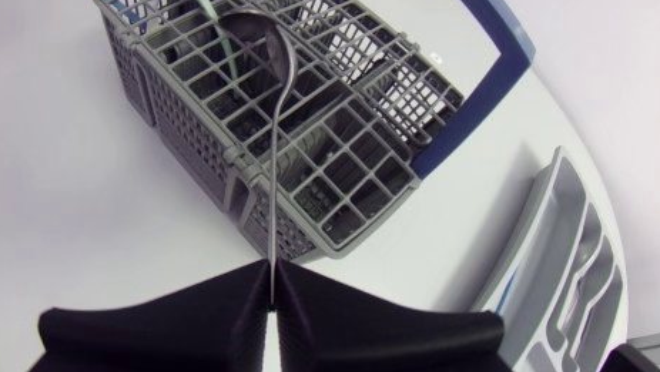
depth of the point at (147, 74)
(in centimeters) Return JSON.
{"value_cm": 16}
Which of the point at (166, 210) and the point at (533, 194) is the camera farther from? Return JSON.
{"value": "point at (533, 194)"}
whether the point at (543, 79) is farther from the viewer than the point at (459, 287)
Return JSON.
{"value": true}
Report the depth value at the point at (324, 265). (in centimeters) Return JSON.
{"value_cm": 26}
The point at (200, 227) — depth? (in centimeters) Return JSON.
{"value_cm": 23}
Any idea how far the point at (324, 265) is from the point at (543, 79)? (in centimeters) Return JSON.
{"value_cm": 61}
